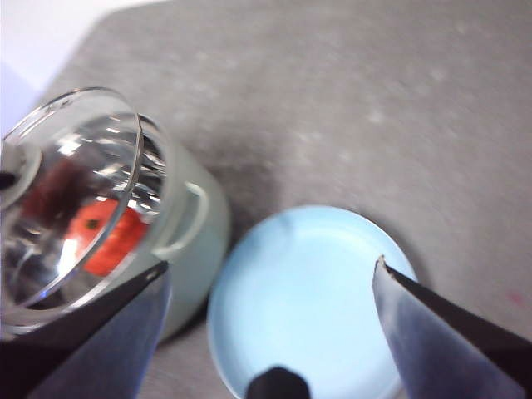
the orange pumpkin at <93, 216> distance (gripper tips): 12.5 in
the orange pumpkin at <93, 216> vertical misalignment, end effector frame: 3.4 in down
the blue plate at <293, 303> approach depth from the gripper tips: 7.5 in
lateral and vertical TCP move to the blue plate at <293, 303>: 0.8 in right / 6.2 in down
